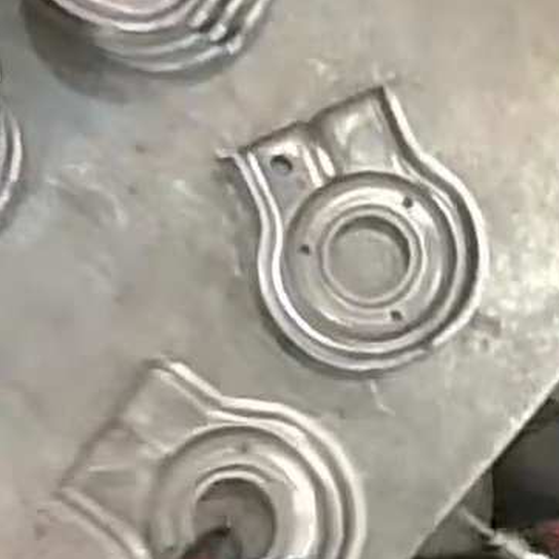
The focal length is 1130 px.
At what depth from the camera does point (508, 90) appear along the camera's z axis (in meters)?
0.55

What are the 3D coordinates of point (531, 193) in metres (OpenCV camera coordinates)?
(0.121, -0.041, 0.543)

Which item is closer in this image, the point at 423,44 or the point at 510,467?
the point at 423,44

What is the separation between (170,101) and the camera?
55.8 centimetres

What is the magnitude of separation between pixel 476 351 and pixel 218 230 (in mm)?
137

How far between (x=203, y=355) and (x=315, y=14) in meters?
0.18

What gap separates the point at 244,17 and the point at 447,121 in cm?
10.8

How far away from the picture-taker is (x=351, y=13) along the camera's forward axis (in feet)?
1.84

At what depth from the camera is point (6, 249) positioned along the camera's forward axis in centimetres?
55.3

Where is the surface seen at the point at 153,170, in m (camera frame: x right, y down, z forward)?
(-0.061, -0.053, 0.556)

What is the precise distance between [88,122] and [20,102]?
0.04m

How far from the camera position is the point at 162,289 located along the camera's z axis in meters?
0.55

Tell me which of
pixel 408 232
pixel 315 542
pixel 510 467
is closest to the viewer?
pixel 315 542

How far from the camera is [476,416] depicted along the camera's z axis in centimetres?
52.7

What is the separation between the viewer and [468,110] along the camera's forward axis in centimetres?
55.0

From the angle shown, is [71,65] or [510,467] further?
[510,467]

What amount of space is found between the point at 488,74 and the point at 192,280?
0.17 metres

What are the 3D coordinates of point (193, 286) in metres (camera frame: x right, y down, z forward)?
(-0.041, 0.004, 0.547)

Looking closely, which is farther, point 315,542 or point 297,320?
point 297,320

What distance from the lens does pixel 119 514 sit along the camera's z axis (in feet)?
1.57

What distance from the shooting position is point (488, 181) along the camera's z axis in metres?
0.55

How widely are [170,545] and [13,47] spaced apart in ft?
0.85

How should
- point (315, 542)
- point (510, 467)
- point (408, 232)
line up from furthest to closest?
1. point (510, 467)
2. point (408, 232)
3. point (315, 542)
